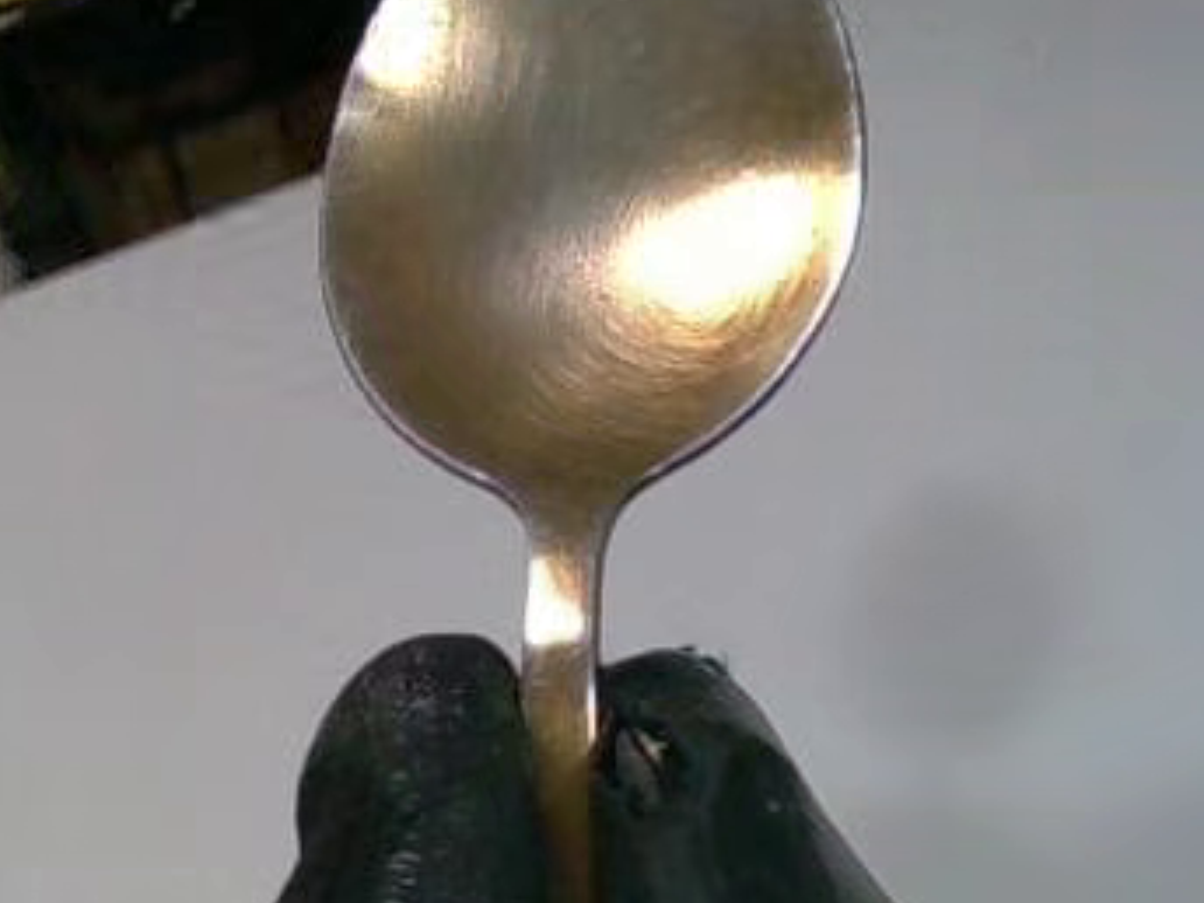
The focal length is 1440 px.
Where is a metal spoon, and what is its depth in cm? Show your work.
Pixel: (593, 138)
Endpoints: (323, 276), (729, 429)
Size in the image = √((729 - 323)² + (429 - 276)²) = 434 px
Physical size ≈ 3.6 cm
Depth = focal length · physical size / size in the image = 1440 · 3.6 / 434 = 11.9 cm
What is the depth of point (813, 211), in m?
0.109
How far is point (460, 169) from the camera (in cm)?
11.7
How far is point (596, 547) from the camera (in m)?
0.111
